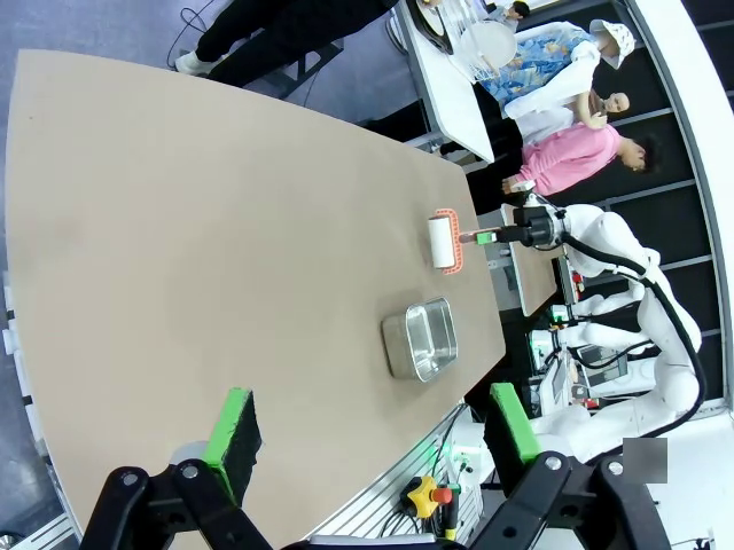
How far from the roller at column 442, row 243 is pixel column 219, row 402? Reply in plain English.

Straight-line distance, pixel column 219, row 402 to the roller at column 442, row 243: 566 mm.

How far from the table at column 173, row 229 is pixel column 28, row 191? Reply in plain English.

Straight-line distance, pixel column 28, row 191 to the table at column 173, row 229: 163 mm.

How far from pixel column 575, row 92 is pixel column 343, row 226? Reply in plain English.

Straight-line distance, pixel column 343, row 226 to pixel column 575, row 92: 1769 mm.

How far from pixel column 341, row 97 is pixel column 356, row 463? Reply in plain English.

Straight-line distance, pixel column 356, row 463 to pixel column 341, row 97: 2275 mm.

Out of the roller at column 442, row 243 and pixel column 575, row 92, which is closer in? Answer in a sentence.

Of pixel column 575, row 92 and the roller at column 442, row 243, the one nearer the lens is the roller at column 442, row 243.

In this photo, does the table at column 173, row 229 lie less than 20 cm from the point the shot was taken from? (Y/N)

N

